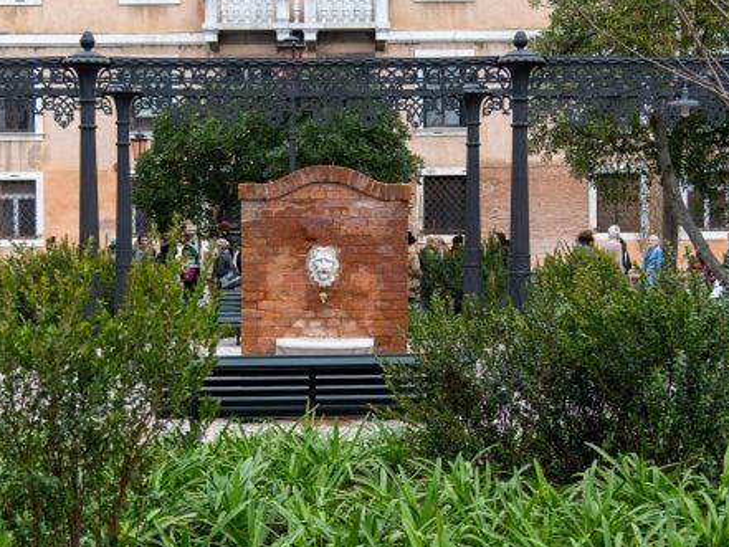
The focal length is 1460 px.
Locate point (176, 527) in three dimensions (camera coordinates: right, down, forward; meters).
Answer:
(-0.73, 0.99, 5.66)

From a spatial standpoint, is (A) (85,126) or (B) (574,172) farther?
(B) (574,172)

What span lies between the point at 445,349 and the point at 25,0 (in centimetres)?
2931

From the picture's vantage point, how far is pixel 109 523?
5.04 m

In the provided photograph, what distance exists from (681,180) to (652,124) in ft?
10.2

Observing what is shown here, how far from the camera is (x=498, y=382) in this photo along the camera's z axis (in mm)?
6905

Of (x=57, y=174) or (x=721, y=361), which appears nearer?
(x=721, y=361)

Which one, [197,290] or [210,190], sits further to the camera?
[210,190]

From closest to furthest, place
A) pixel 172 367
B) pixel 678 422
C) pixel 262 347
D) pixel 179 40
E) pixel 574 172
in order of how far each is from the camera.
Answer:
pixel 172 367
pixel 678 422
pixel 262 347
pixel 574 172
pixel 179 40

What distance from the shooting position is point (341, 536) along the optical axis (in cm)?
536

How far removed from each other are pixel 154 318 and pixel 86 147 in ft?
30.1

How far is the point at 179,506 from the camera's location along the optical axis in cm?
588

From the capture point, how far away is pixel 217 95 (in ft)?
47.5

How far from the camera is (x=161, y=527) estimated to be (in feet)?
18.1

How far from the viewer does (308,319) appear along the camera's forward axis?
1344 centimetres

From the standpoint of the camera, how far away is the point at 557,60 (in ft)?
46.6

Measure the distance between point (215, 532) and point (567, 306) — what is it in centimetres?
242

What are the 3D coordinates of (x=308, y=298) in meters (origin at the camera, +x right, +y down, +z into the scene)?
(-0.52, 0.23, 13.40)

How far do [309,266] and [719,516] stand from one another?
7927 millimetres

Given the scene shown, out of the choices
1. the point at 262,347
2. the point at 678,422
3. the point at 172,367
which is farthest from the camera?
the point at 262,347

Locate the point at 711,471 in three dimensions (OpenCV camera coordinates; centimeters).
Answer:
(156, 89, 660)

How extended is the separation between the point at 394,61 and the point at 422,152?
20384 millimetres

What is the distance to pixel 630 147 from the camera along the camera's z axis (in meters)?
20.8
